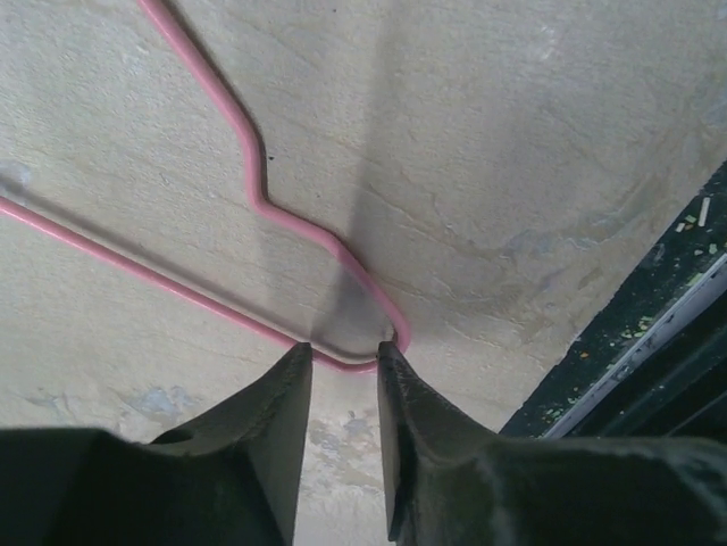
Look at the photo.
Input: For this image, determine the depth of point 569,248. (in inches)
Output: About 4.9 inches from the camera.
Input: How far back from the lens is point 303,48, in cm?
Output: 9.2 centimeters or so.
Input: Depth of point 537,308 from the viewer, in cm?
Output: About 14.2 centimeters.
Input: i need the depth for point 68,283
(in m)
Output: Maybe 0.144 meters.
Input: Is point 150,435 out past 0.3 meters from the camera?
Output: no
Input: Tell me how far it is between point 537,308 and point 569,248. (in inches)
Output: That's roughly 1.0 inches.
